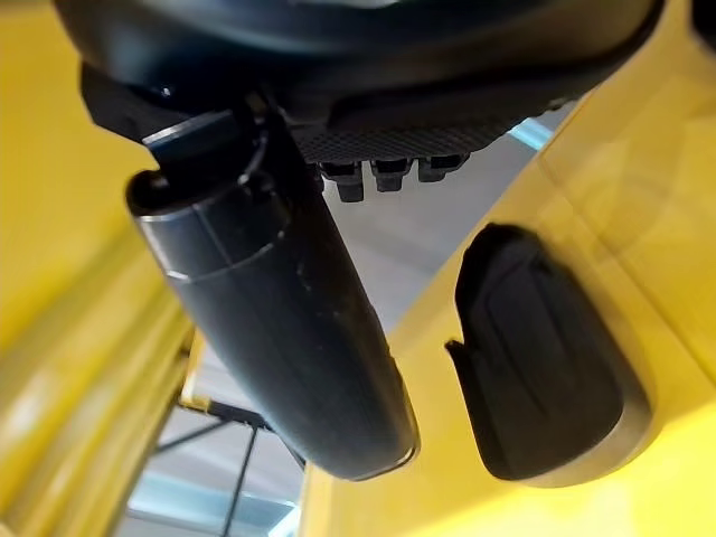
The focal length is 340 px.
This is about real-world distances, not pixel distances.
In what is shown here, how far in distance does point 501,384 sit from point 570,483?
0.10m

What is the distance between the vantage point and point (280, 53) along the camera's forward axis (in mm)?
49

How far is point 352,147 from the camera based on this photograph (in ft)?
0.24

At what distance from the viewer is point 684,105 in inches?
11.44

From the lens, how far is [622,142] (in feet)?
1.13

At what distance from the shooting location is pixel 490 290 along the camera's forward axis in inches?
16.04

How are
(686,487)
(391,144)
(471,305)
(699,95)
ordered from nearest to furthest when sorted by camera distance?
(391,144) < (686,487) < (699,95) < (471,305)

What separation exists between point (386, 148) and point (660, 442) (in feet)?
0.90

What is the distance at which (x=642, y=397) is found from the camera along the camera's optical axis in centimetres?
22.8

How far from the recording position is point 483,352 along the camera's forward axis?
383 mm

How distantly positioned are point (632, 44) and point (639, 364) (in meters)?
0.27

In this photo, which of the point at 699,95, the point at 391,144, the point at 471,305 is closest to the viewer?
the point at 391,144

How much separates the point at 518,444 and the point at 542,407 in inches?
1.56

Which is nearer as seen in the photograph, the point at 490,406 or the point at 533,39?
the point at 533,39

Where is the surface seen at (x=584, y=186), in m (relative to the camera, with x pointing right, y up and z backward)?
(0.251, 0.101, -0.370)

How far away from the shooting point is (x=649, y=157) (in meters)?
0.31

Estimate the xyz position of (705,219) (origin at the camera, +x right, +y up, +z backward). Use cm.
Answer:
(25.4, 4.2, -24.2)

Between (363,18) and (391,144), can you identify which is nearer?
(363,18)

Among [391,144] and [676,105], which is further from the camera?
[676,105]

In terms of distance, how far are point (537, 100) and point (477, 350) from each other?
1.205 ft

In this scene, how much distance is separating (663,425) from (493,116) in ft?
0.88

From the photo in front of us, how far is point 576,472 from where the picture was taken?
0.815ft

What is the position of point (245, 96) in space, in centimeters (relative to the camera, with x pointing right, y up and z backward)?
(-1.7, 2.7, -5.1)
